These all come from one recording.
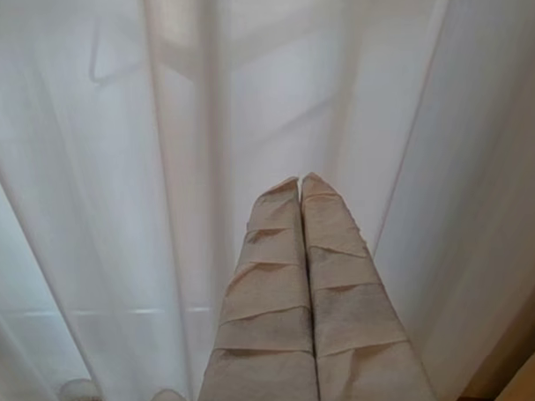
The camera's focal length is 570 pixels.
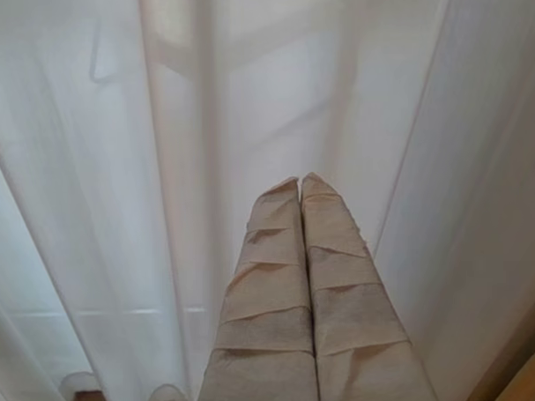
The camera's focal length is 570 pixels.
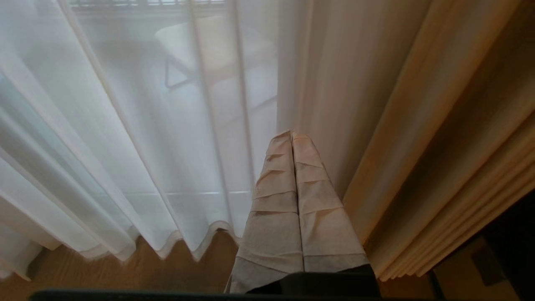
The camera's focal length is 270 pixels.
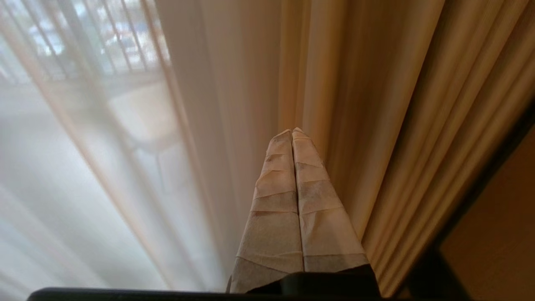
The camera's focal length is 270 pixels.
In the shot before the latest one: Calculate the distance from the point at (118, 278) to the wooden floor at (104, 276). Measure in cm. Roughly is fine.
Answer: I get 6 cm.
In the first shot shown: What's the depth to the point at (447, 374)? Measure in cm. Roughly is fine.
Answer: About 96 cm from the camera.
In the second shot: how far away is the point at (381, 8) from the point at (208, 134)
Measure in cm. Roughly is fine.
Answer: It's about 22 cm.
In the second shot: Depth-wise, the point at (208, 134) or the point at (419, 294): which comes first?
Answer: The point at (208, 134) sits closer.
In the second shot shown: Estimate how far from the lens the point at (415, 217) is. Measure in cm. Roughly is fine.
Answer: Looks like 70 cm.
